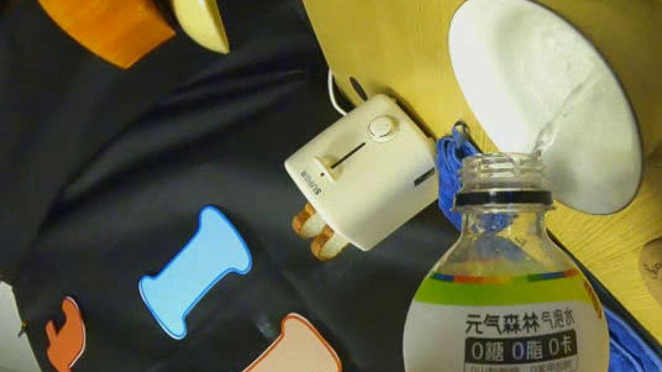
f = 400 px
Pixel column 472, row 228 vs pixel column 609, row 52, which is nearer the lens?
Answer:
pixel column 609, row 52
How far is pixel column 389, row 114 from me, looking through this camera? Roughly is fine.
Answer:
45 cm
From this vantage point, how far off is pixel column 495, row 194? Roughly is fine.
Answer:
9 cm
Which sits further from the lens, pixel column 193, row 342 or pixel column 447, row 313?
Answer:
pixel column 193, row 342
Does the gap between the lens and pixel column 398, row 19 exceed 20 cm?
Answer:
yes
